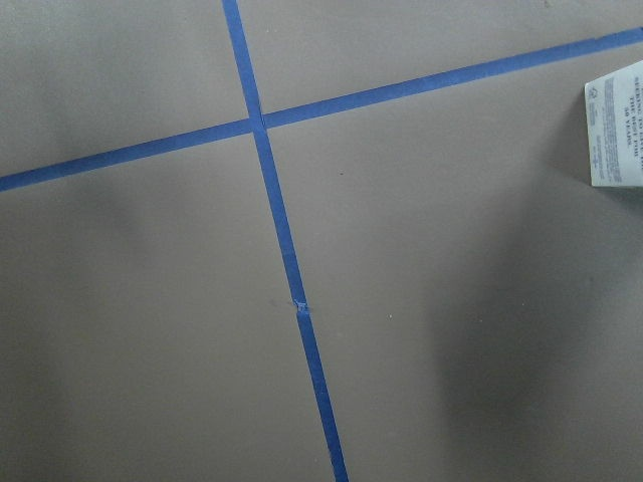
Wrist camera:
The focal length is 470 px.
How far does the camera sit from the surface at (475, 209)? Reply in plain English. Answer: About 12.8 inches.
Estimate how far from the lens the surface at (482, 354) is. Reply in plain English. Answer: The surface at (482, 354) sits about 13.3 inches away.
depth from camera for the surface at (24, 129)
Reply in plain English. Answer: Around 13.0 inches.
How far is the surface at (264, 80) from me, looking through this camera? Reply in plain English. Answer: That's 12.6 inches.
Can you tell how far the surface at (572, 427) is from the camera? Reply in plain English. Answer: It's roughly 13.5 inches from the lens.
